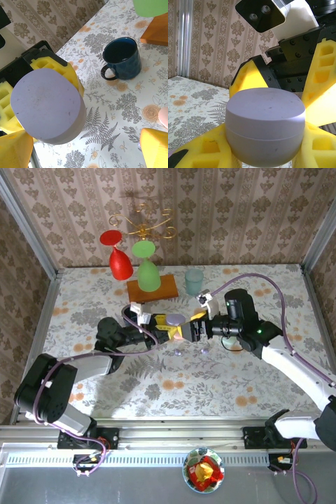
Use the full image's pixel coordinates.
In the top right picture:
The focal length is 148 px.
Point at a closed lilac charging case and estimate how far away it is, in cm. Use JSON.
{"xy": [264, 124], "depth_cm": 5.6}
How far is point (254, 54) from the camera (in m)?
0.717
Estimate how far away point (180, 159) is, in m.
0.055
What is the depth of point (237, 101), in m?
0.072
